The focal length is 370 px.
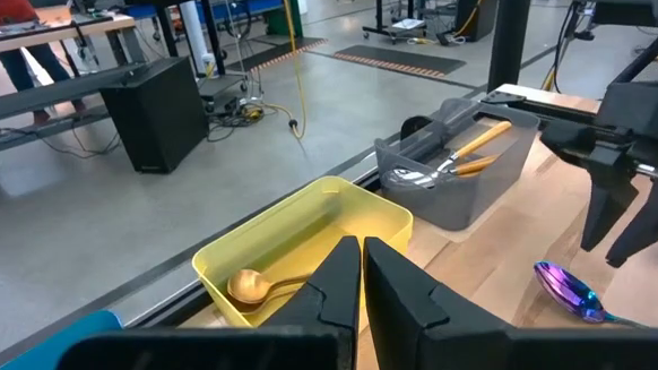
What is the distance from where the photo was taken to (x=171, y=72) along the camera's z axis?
2243 mm

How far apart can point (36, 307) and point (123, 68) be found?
1.438m

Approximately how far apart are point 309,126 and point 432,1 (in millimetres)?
3117

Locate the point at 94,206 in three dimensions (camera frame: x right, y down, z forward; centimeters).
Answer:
(-133.1, 12.3, 205.4)

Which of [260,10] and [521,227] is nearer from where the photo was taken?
[521,227]

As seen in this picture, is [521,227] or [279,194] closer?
[521,227]

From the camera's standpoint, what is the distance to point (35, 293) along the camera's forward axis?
1543mm

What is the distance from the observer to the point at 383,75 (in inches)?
136.16

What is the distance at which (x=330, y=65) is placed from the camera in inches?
151.58

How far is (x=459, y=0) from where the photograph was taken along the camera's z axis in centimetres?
394.7

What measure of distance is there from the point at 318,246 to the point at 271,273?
6.2cm

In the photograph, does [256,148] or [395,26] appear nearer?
[256,148]

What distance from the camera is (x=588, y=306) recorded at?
0.313m

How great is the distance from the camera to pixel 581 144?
331mm

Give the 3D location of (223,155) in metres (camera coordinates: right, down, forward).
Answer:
(-0.703, -0.194, 2.433)

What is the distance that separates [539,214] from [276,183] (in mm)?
1757

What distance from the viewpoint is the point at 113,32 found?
241.4 centimetres

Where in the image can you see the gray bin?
[459,174]
